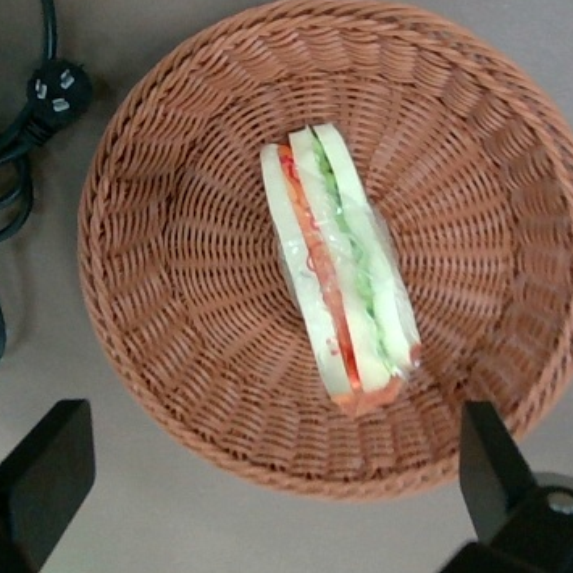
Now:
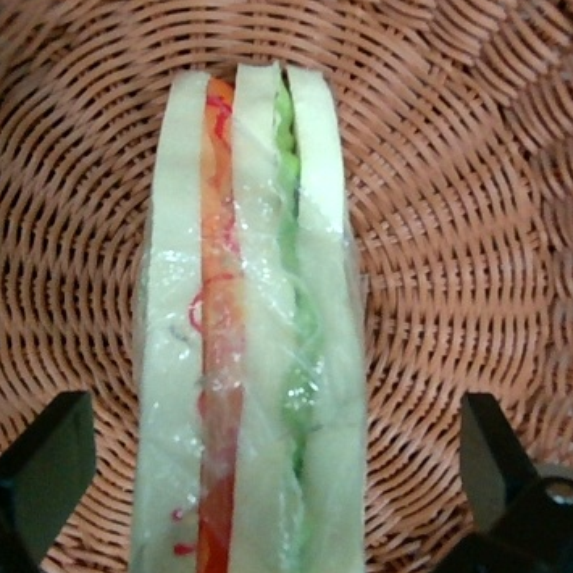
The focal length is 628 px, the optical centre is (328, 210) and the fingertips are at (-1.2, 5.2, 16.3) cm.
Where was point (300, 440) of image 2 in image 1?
[368, 300]
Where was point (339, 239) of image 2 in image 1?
[363, 209]
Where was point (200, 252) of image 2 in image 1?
[303, 237]
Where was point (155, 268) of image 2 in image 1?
[286, 251]
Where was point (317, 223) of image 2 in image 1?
[351, 204]
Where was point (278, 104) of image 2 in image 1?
[315, 149]
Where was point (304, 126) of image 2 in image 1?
[331, 157]
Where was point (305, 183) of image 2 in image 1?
[340, 186]
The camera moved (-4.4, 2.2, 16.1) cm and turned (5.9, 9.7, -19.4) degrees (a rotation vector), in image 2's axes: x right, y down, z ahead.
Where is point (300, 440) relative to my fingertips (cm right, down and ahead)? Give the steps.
Same point in image 1: (368, 300)
Lens distortion: small
Corrected for the turn = (368, 300) rotated by (-5.9, -9.7, 19.4) degrees = (219, 357)
Disparity in y = 357 - 440 = -83 px
Pixels from centre = 357 - 210 = 147 px
Depth = (focal length * move down - pixels from centre * move ahead) / disparity = (628 * 2.2 - 147 * 16.1) / (-83) = (1381.6 - 2366.7) / (-83) = -985.1 / (-83) = 11.9 cm
Right of the camera = (x - centre x) * depth / focal length = (300 - 328) * 11.9 / 628 = -0.5 cm
Down from the camera = (y - centre y) * depth / focal length = (440 - 210) * 11.9 / 628 = 4.4 cm
From the fingertips = (right, down, depth) - fingertips = (-0.5, 4.4, 11.9) - (-1.2, 5.2, 16.3) = (0.7, -0.8, -4.4) cm
Is that point where the fingertips would close? maybe
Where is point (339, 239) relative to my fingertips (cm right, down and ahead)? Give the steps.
Same point in image 1: (363, 209)
Lens distortion: small
Corrected for the turn = (363, 209) rotated by (-5.9, -9.7, 19.4) degrees = (246, 267)
Disparity in x = 246 - 339 = -93 px
Pixels from centre = 246 - 328 = -82 px
Depth = (focal length * move right - pixels from centre * move ahead) / disparity = (628 * (-4.4) - (-82) * 16.1) / (-93) = (-2763.2 - (-1320.2)) / (-93) = -1443 / (-93) = 15.5 cm
Right of the camera = (x - centre x) * depth / focal length = (339 - 328) * 15.5 / 628 = 0.3 cm
Down from the camera = (y - centre y) * depth / focal length = (239 - 210) * 15.5 / 628 = 0.7 cm
From the fingertips = (right, down, depth) - fingertips = (0.3, 0.7, 15.5) - (-1.2, 5.2, 16.3) = (1.5, -4.5, -0.8) cm
Is that point where the fingertips would close? no
